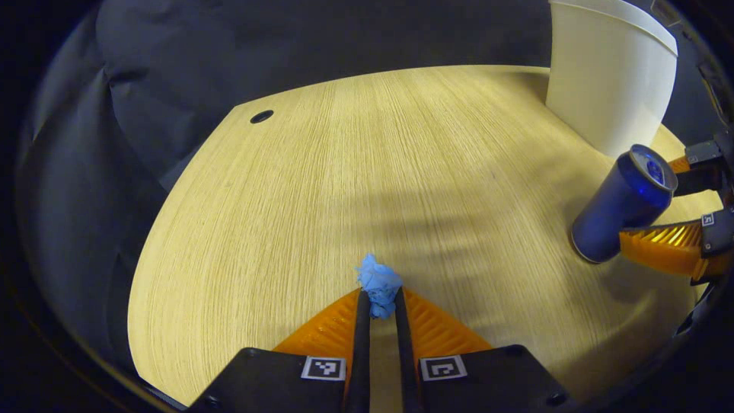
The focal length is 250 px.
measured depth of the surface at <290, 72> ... 40.7 centimeters.
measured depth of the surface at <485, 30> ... 32.5 centimeters.
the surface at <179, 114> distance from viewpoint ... 42.7 centimeters.
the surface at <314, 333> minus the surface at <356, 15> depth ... -21.0 centimeters.
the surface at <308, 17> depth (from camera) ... 29.9 centimeters.
